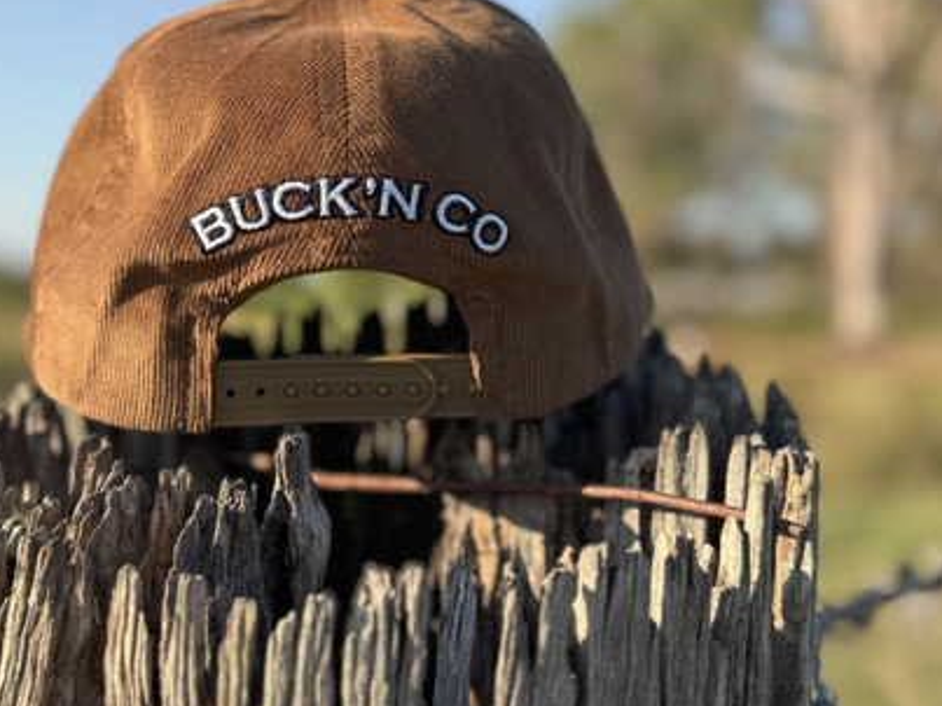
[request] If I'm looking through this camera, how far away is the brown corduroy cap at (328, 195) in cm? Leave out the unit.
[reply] 52.3
